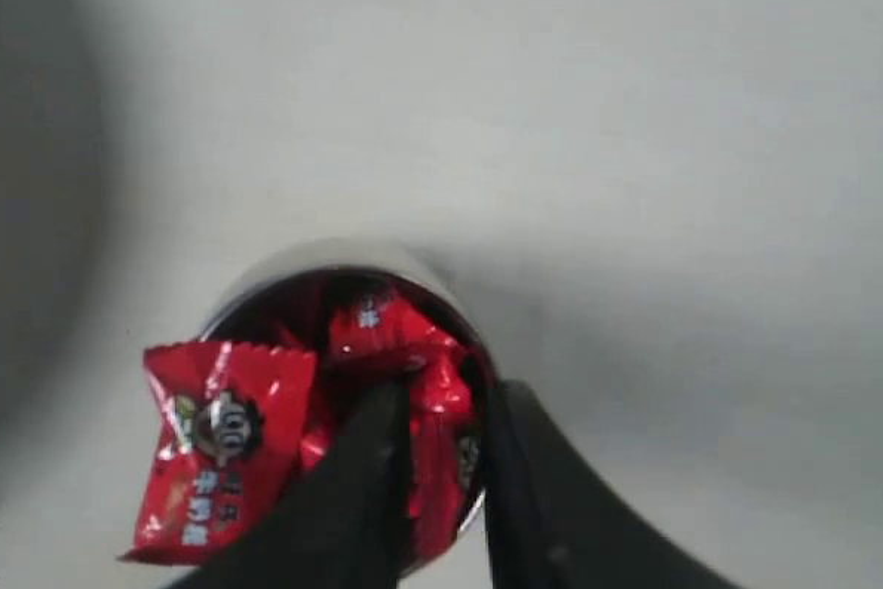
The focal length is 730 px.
Q1. Is the gap between the fingertips and the red candy at pixel (230, 399) smaller than 0.8 in?
A1. no

